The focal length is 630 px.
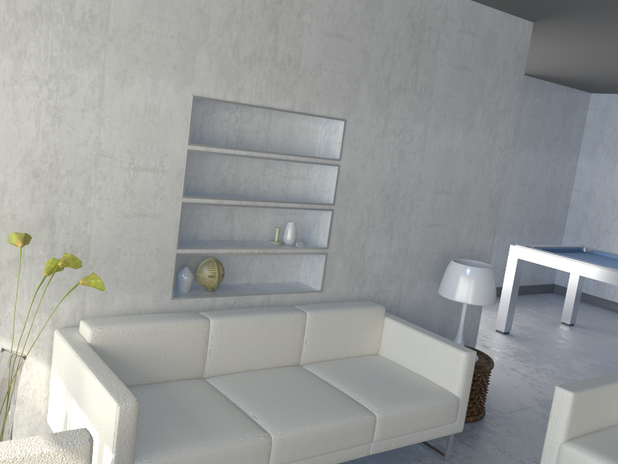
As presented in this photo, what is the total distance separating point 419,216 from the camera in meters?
4.00

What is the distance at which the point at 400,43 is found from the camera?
142 inches

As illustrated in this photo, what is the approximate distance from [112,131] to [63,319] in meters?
0.86

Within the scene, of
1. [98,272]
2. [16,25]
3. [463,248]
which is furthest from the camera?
[463,248]

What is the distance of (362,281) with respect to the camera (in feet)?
12.5

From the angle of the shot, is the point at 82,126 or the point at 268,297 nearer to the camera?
the point at 82,126

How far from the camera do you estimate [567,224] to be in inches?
313

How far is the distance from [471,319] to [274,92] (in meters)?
2.30

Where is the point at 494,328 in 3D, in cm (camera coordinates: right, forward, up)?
(174, 600, -91)

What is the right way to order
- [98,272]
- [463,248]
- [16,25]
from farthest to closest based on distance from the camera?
[463,248] > [98,272] > [16,25]

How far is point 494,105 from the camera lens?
4203 mm

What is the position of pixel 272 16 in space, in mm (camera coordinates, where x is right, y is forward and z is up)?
(-179, 3103, 1057)

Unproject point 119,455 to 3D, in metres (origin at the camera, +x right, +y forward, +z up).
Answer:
(-0.65, 2.16, -0.76)

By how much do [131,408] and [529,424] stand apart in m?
2.70

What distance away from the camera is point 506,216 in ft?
23.7

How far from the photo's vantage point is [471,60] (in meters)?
3.99

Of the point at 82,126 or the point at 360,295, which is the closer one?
the point at 82,126

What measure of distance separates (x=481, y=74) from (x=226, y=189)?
187cm

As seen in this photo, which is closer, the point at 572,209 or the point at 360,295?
the point at 360,295

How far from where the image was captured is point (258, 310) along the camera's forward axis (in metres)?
3.20

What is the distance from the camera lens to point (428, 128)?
389cm

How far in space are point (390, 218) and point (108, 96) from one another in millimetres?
1843

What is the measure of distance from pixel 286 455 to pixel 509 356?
124 inches
